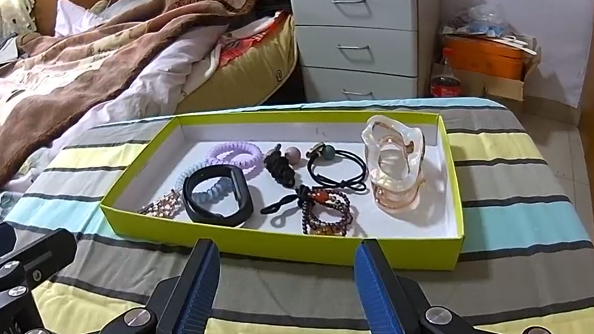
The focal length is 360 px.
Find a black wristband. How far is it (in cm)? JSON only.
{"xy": [211, 171], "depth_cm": 30.4}
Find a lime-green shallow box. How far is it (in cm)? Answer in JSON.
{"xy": [182, 140], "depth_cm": 38.9}
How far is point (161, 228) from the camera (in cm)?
25.1
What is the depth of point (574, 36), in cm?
93.0
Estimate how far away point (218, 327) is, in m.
0.20
